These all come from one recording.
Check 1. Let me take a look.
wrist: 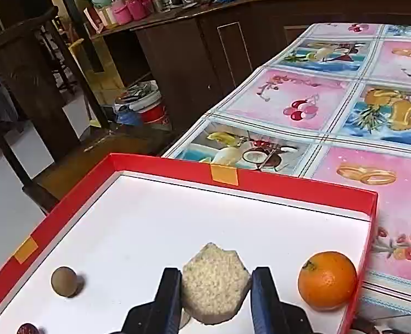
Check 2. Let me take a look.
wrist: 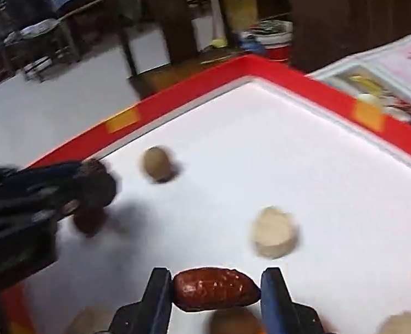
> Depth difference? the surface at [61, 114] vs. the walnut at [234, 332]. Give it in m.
The depth gap between the walnut at [234, 332] and the farther surface at [61, 114] is 2.157m.
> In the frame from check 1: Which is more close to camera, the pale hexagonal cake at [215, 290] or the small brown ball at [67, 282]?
Comparing how far the pale hexagonal cake at [215, 290] and the small brown ball at [67, 282] are from the camera, the nearer is the pale hexagonal cake.
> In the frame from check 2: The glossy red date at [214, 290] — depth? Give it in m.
The glossy red date at [214, 290] appears at a camera distance of 0.111m.
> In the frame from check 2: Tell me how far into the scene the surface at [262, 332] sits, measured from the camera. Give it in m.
From the lens, the surface at [262, 332] is about 0.126m away.
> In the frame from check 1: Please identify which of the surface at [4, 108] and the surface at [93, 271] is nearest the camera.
Weighing the surface at [4, 108] against the surface at [93, 271] for camera distance, the nearer is the surface at [93, 271].
